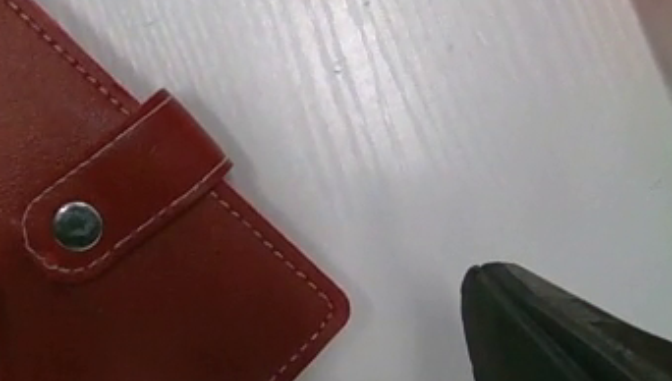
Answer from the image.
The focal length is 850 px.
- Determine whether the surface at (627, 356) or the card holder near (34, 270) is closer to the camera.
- The surface at (627, 356)
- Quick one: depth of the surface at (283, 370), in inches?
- 6.7 in
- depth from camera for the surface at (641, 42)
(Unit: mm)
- 190 mm
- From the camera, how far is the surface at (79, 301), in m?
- 0.162 m
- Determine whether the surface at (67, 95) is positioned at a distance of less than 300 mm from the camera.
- Yes
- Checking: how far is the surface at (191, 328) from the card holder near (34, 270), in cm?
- 3.3 cm
